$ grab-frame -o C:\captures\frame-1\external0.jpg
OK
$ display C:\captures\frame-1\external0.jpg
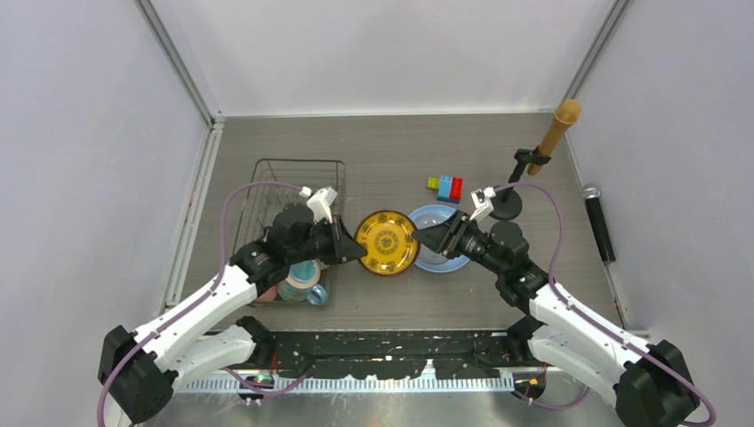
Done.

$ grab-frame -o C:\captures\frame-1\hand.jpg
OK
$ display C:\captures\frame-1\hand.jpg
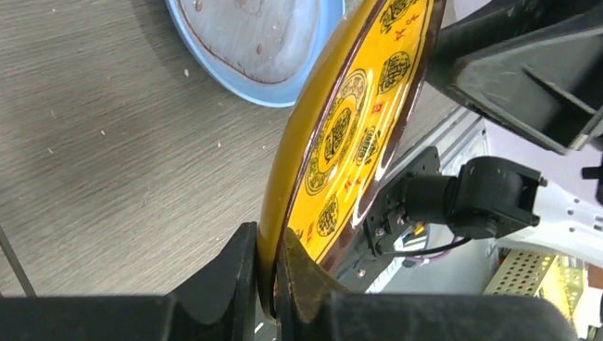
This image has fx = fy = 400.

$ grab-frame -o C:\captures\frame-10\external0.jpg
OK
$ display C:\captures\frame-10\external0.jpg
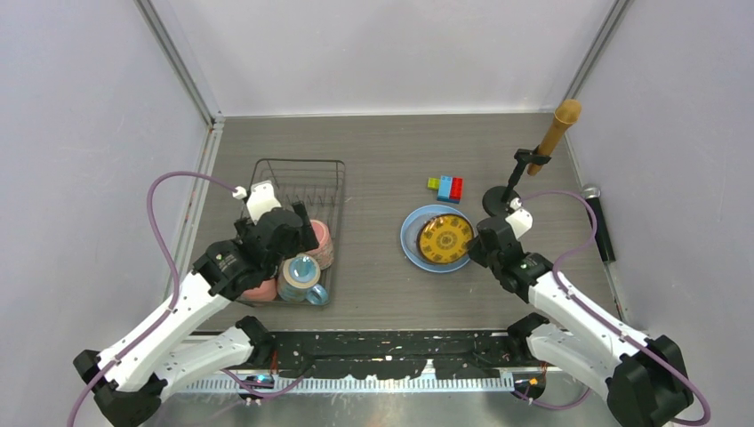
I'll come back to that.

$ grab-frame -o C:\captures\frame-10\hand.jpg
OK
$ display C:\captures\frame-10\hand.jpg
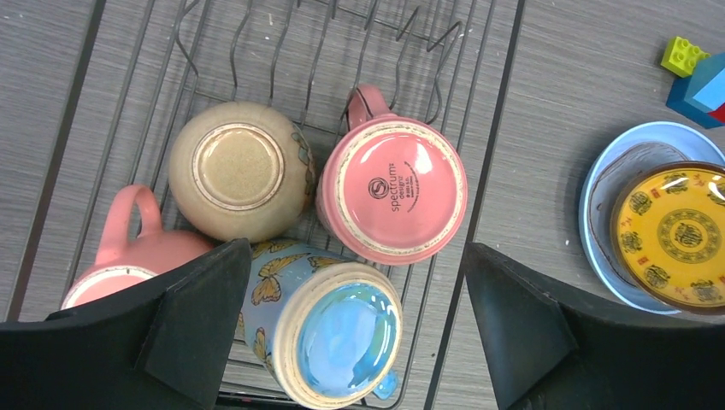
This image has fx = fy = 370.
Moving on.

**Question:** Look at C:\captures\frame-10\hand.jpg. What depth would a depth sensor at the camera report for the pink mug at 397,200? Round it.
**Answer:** 0.21 m

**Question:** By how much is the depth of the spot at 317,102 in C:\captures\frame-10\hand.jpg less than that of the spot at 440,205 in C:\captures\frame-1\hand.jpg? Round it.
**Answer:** 0.15 m

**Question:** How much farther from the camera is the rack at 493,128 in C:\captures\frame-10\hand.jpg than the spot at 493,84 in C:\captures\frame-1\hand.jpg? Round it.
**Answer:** 0.18 m

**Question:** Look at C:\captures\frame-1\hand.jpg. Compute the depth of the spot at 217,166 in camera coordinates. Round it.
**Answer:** 0.33 m

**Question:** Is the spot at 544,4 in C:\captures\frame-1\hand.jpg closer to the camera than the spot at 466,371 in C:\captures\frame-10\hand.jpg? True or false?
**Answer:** true

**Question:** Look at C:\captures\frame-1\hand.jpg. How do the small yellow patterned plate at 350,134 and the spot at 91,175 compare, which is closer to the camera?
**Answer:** the small yellow patterned plate at 350,134

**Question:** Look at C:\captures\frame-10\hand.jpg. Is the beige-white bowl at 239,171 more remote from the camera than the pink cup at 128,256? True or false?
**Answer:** true

